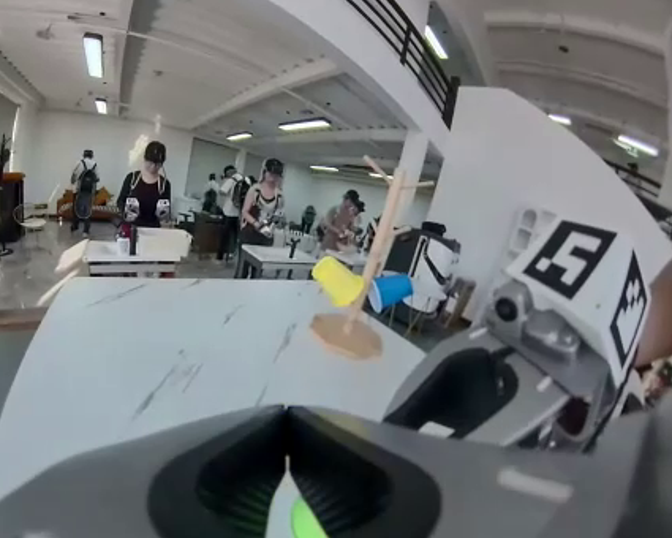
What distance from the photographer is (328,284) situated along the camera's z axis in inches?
17.28

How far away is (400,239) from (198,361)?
2.808m

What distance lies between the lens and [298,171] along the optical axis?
567.9cm

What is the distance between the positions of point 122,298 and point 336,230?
2.971 meters

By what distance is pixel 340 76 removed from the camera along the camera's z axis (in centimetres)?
255.3

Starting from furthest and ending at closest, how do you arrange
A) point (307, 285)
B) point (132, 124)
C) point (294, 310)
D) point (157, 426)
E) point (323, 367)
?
point (132, 124) → point (307, 285) → point (294, 310) → point (323, 367) → point (157, 426)

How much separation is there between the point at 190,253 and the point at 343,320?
414.1cm

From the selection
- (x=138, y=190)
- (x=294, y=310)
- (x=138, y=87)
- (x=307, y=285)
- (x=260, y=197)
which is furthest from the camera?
(x=138, y=87)

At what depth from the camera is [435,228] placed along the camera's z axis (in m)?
3.530

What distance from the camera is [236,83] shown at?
2898 millimetres

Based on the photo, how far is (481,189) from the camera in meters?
3.448

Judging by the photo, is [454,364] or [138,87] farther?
[138,87]

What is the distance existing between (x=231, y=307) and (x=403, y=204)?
10.607 ft

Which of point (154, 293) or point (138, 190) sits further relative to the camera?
point (138, 190)

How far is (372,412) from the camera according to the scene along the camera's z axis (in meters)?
0.313

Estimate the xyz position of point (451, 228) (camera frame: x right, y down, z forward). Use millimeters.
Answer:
(1833, -643, 3740)

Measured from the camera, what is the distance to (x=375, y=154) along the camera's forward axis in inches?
215.58

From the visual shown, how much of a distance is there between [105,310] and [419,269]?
9.149 ft

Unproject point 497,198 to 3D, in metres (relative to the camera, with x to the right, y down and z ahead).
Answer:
(2.402, -1.044, 3.301)

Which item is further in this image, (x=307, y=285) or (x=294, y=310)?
(x=307, y=285)

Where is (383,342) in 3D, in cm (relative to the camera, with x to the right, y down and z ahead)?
(11.1, 16.4, 53.2)

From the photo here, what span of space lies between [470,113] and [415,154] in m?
1.538

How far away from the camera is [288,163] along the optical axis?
216.58 inches
